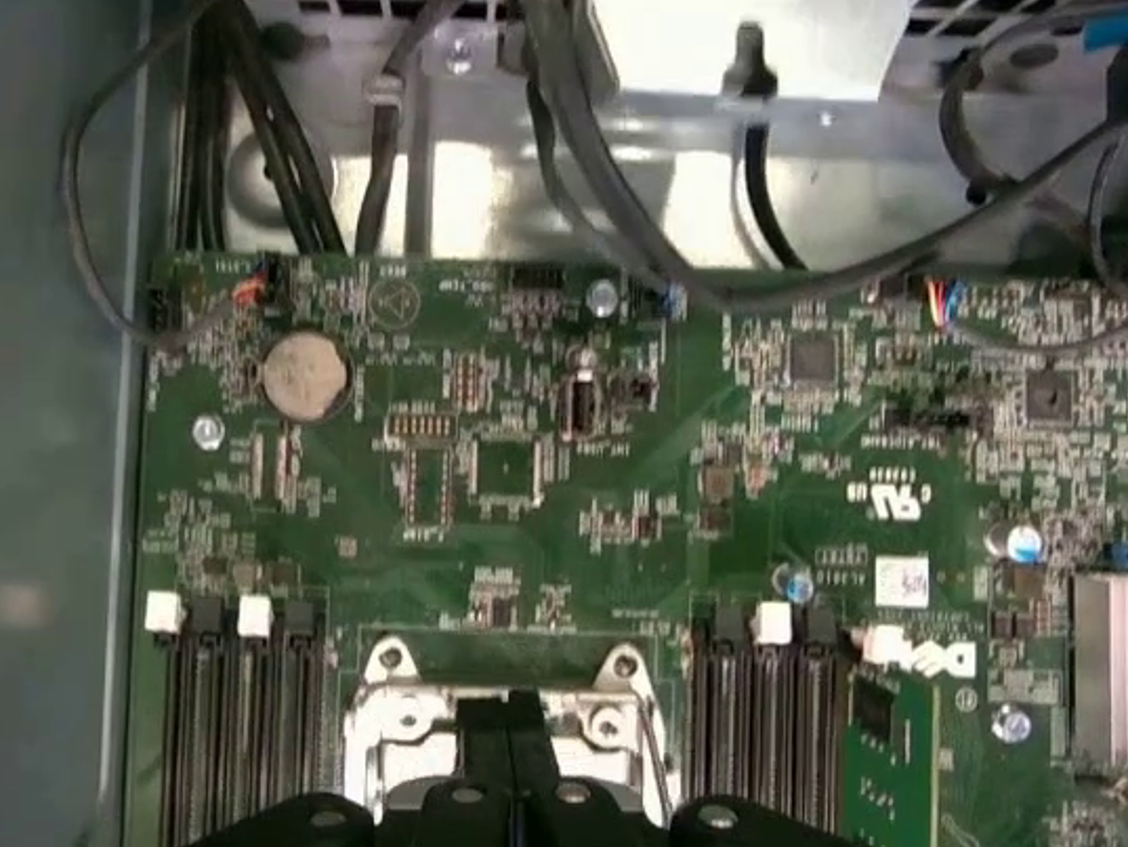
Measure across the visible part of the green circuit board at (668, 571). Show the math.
Actual size ≈ 22.4 cm
Edges: (137, 558), (1067, 582)
Size in the image = sqrt((1067 - 137)^2 + (582 - 558)^2) = 930 px
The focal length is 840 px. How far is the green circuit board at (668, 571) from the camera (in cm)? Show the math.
Distance = focal length * actual size / size in the image = 840 * 22.4 / 930 = 20.2 cm
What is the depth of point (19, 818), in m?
0.15
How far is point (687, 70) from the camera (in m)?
0.12
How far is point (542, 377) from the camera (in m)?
0.20
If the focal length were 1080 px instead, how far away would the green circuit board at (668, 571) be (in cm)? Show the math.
Distance = focal length * actual size / size in the image = 1080 * 22.4 / 930 = 26.0 cm
